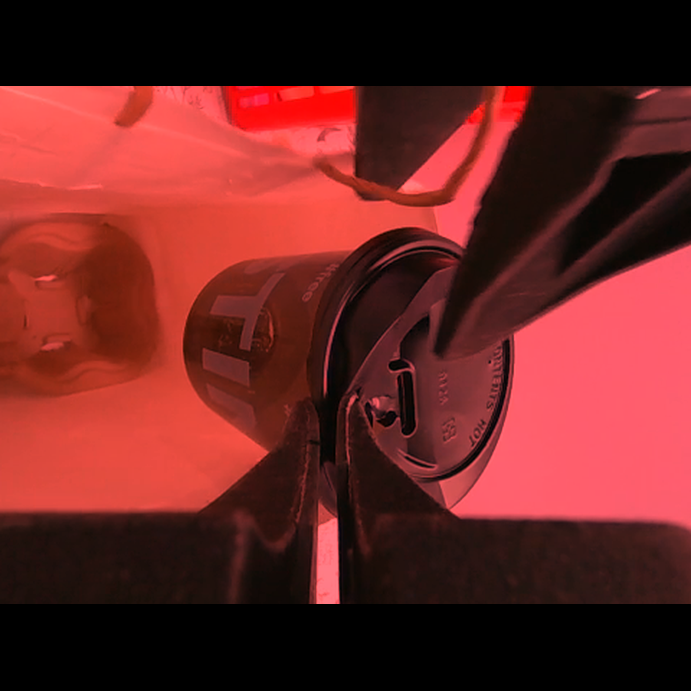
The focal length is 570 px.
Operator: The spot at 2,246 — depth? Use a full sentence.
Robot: Looking through the camera, the spot at 2,246 is about 33 centimeters away.
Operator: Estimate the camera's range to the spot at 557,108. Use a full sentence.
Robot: Along the camera's viewing axis, the spot at 557,108 is 9 centimeters out.
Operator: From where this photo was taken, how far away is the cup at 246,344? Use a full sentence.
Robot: The cup at 246,344 has a depth from the camera of 18 centimeters.
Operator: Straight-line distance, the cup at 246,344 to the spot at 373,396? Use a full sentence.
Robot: As the crow flies, the cup at 246,344 to the spot at 373,396 is 5 centimeters.
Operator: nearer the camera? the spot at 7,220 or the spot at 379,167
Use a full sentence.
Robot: Between the spot at 7,220 and the spot at 379,167, the one closer to the camera is the spot at 379,167.
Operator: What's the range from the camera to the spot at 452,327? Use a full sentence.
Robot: The spot at 452,327 appears at a camera distance of 14 centimeters.
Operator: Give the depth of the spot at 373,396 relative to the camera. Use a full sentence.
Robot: The range from the camera to the spot at 373,396 is 15 centimeters.
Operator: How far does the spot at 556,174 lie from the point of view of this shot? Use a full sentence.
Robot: Measured from the camera, the spot at 556,174 is 9 centimeters away.
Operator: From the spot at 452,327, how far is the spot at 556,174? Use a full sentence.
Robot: The 3D distance between the spot at 452,327 and the spot at 556,174 comes to 5 centimeters.
